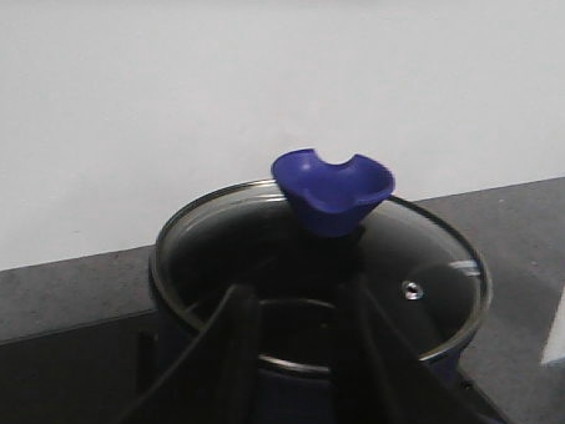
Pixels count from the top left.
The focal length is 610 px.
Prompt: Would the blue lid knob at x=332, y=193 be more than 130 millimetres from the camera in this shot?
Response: yes

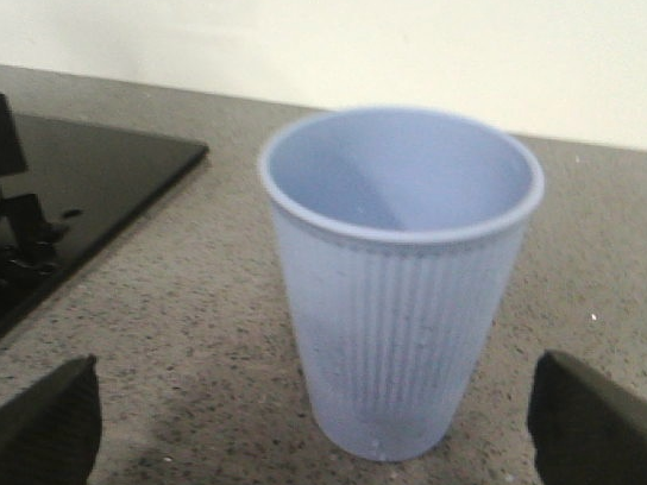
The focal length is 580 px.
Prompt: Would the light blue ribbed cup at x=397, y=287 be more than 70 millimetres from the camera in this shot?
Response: yes

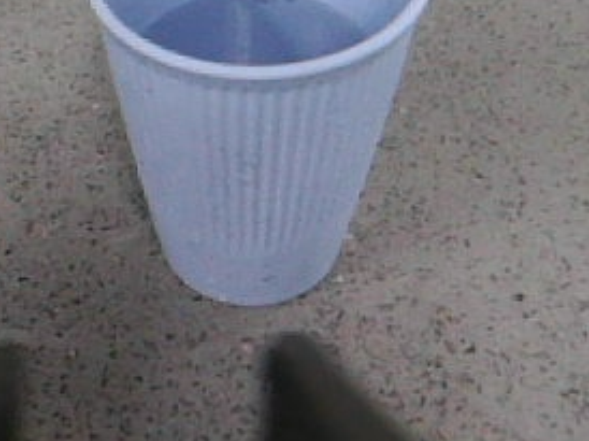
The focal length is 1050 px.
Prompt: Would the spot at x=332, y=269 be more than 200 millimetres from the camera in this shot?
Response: yes

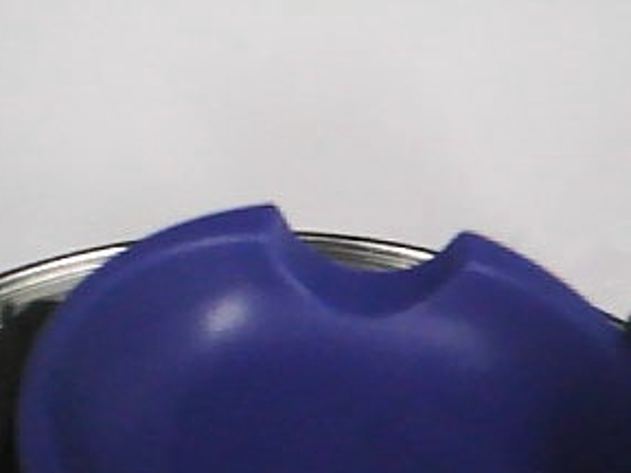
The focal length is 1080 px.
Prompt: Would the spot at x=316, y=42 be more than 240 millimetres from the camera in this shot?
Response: yes

